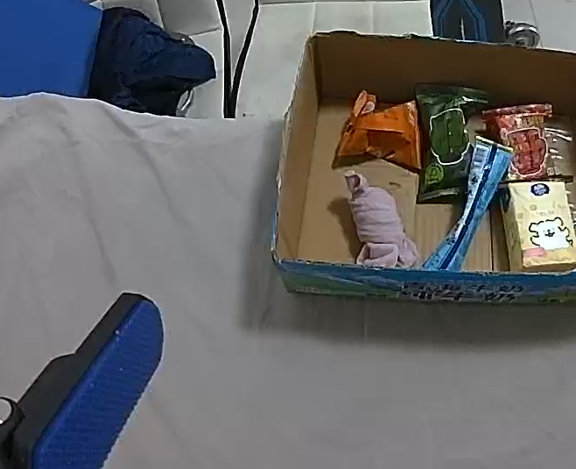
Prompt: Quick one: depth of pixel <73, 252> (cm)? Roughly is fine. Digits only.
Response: 57

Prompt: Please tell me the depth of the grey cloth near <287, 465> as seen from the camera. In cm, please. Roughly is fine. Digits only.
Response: 46

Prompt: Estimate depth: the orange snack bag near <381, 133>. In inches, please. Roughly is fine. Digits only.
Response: 22

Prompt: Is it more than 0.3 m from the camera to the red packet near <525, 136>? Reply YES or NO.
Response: YES

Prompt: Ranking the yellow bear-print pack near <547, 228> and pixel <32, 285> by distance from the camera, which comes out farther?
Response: pixel <32, 285>

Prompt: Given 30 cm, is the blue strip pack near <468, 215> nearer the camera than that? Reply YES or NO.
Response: NO

